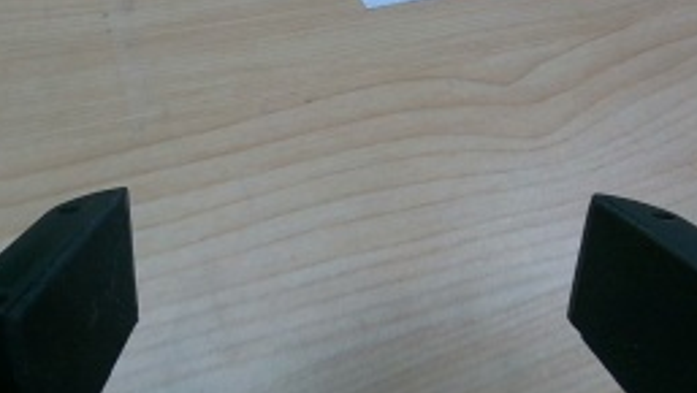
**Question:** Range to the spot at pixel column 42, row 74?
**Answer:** 7.6 inches.

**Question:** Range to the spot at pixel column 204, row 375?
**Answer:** 5.2 inches.

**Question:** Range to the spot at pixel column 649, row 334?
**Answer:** 3.4 inches.

